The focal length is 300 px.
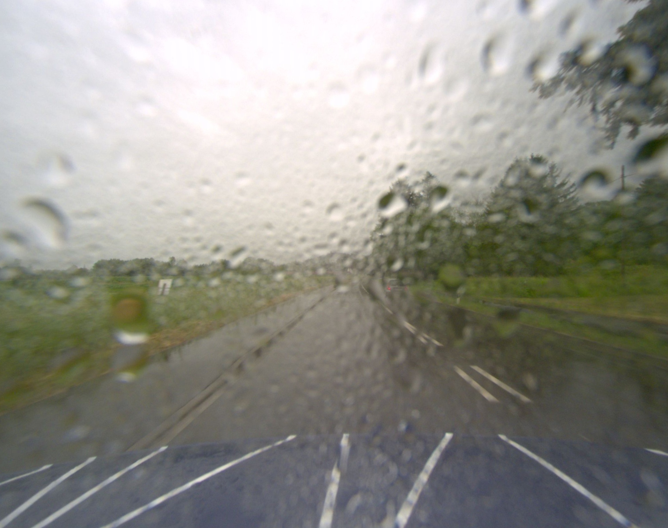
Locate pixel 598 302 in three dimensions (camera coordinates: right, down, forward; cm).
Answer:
(1625, 239, 1778)

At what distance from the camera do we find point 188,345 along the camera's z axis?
738 centimetres

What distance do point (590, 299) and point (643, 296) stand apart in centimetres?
603

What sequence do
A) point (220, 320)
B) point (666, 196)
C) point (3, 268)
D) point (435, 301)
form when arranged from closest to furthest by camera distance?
1. point (3, 268)
2. point (220, 320)
3. point (435, 301)
4. point (666, 196)

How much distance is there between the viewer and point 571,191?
48688 millimetres

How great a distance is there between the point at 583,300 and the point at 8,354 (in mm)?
26814

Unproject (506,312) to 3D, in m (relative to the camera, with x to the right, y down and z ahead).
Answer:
(6.88, 1.96, 11.71)

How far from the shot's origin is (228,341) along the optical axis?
25.4ft

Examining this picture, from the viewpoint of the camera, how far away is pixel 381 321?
34.8ft

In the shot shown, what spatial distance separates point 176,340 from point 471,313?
1167 centimetres

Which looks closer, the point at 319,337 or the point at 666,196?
the point at 319,337

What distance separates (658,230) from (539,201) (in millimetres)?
24515

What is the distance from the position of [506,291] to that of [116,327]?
24.3 metres

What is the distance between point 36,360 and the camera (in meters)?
4.79

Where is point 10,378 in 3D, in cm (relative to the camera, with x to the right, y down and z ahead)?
(-435, 155, 422)

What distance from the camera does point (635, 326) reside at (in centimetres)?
860

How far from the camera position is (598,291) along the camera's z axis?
2347 centimetres

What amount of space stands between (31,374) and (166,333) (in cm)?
295

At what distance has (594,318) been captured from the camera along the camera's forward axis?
33.9 ft

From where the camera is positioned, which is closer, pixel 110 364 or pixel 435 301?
pixel 110 364

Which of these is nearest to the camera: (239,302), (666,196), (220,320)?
(220,320)

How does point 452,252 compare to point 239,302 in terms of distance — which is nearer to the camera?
point 239,302

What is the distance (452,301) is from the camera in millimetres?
17109
